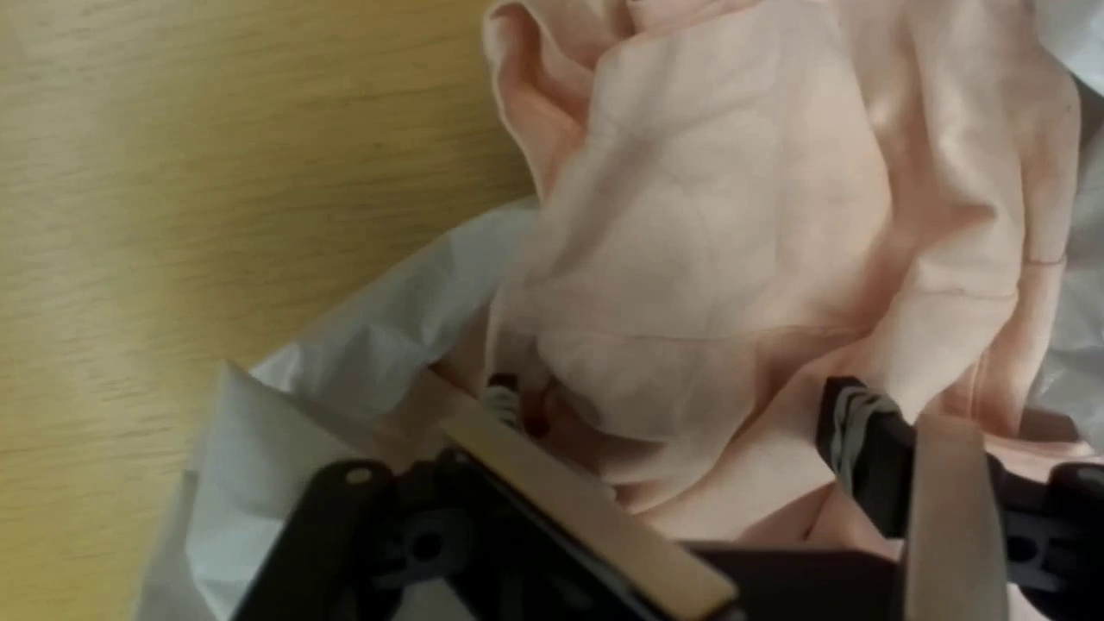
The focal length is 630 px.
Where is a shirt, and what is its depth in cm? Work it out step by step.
Pixel: (733, 190)
Edge pixels: (511, 272), (1063, 274)
Apparent size = √((1063 − 511)² + (274 − 272)²) = 552 px
True size ≈ 13.3 cm
Distance from the camera = focal length × true size / apparent size = 630 × 13.3 / 552 = 15.2 cm
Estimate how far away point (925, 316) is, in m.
0.152
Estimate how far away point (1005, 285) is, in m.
0.149
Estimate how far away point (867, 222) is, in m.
0.157
